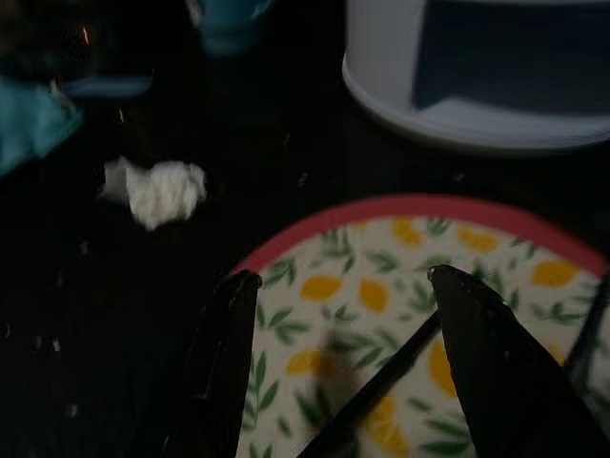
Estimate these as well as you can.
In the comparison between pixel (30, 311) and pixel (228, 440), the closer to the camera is pixel (228, 440).
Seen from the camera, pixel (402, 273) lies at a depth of 190 millimeters.
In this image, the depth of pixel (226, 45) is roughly 397 millimeters.
